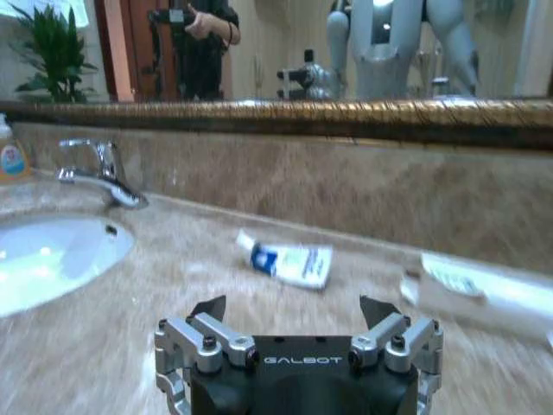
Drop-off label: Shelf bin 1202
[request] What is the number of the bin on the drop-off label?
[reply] Bin 1202
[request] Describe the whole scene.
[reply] A black and silver gripper reaches over a beige stone counter with a white sink and a chrome tap on the left. A white and blue tube lies on the counter, with a clear and white item to the right and a soap bottle at the left edge. A gold-framed mirror behind reflects a plant, a person in dark clothes and part of a robot.
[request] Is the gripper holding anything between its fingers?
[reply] No, its fingers are empty.
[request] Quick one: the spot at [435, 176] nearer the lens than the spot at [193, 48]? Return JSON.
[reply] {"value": true}
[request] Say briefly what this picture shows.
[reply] A robot gripper is held over a bathroom counter with a sink, a tap and a white and blue tube on it.
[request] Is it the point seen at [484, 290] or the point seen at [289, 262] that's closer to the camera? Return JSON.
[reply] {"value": "point seen at [484, 290]"}
